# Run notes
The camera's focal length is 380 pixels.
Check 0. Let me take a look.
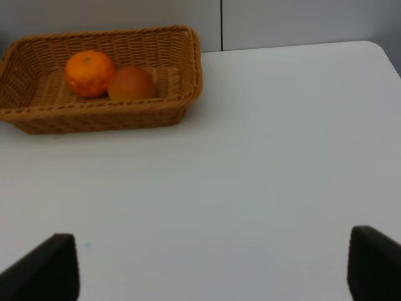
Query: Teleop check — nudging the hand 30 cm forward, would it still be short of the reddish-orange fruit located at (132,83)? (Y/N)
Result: Y
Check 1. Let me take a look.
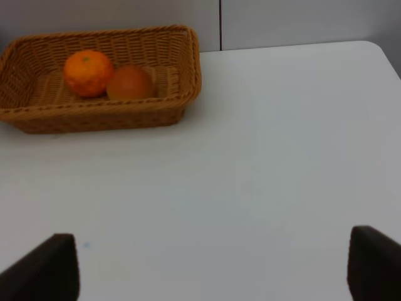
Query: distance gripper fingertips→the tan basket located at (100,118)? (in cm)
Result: Looks like 42.4 cm.
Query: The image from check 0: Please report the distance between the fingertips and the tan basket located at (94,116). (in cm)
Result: Roughly 41.9 cm.
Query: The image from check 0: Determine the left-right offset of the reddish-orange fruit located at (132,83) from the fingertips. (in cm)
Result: Looks like 9.7 cm to the left.
